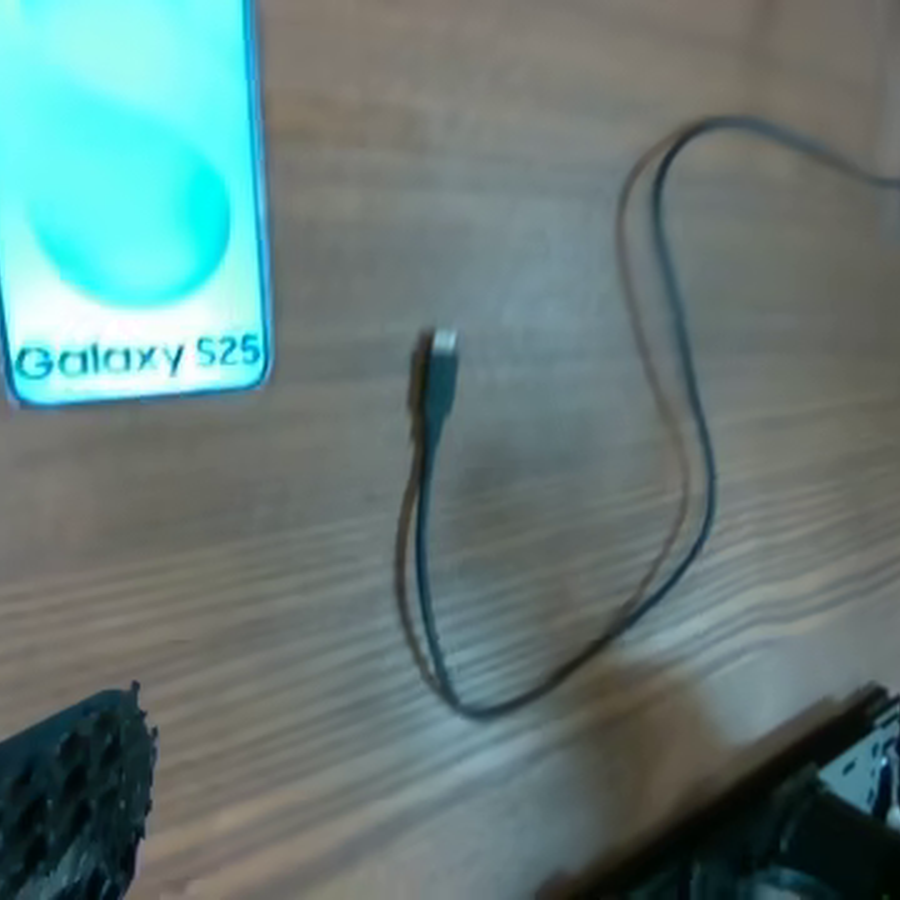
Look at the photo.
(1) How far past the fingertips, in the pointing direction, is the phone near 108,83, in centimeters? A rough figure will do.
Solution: Still 16cm.
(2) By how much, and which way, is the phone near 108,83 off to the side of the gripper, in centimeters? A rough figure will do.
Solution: 11cm to the left to line up with the phone near 108,83.
